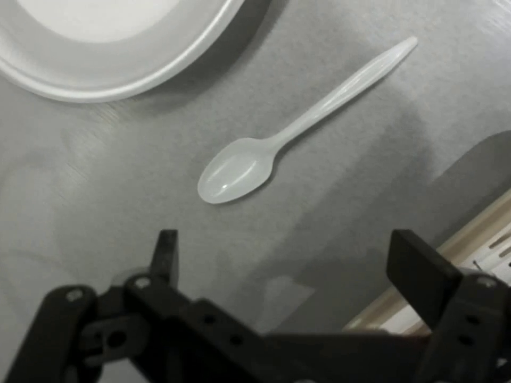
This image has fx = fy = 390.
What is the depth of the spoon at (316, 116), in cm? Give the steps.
Actual size ≈ 13.3 cm
Opposite edges: (199, 195), (402, 60)
Size in the image = √((402 − 199)² + (195 − 60)²) = 244 px
Distance from the camera = focal length × actual size ÷ size in the image = 390 × 13.3 ÷ 244 = 21.3 cm
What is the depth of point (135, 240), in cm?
27.7
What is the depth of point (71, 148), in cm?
27.2
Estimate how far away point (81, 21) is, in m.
0.238
